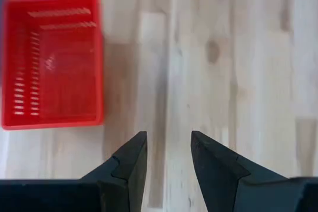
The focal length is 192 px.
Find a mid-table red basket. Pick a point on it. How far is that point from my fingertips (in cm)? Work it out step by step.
Where the fingertips would meet: pixel (171, 140), depth ≈ 11.0 cm
Mid-table red basket: pixel (52, 64), depth ≈ 27.0 cm
Ahead = object depth − fingertip depth = 27.0 − 11.0 = 16.0 cm
Right of the fingertips ≈ -15.4 cm
Down from the fingertips ≈ -8.0 cm
Distance = √(ahead² + right² + down²) = √(16.0² + (-15.4)² + (-8.0)²) = 23.6 cm
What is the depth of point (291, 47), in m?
0.272
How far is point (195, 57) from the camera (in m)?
0.273
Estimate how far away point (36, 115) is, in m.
0.251
